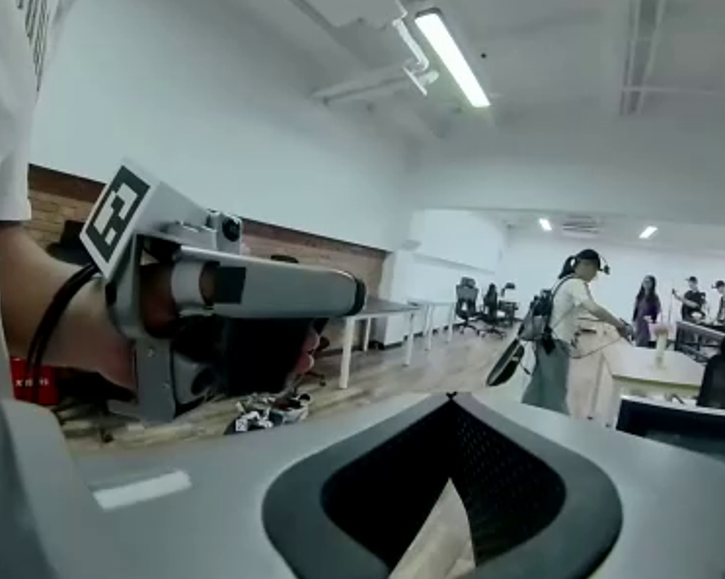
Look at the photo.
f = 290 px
Input: Pick the nearer of pixel (x=410, y=232) and pixel (x=361, y=219).
1. pixel (x=410, y=232)
2. pixel (x=361, y=219)
Output: 2. pixel (x=361, y=219)
Input: Pick the nearer of pixel (x=353, y=153) and pixel (x=683, y=39).
1. pixel (x=353, y=153)
2. pixel (x=683, y=39)
Output: 2. pixel (x=683, y=39)
Input: Pick the nearer of pixel (x=227, y=186) and pixel (x=332, y=176).
1. pixel (x=332, y=176)
2. pixel (x=227, y=186)
Output: 2. pixel (x=227, y=186)
Input: Say the depth of pixel (x=267, y=69).
1. 2.24 m
2. 1.03 m
Output: 1. 2.24 m
Input: how far is it pixel (x=227, y=186) to pixel (x=361, y=219)
1. 3.44 m
2. 0.34 m
3. 0.74 m
4. 1.59 m
Output: 4. 1.59 m
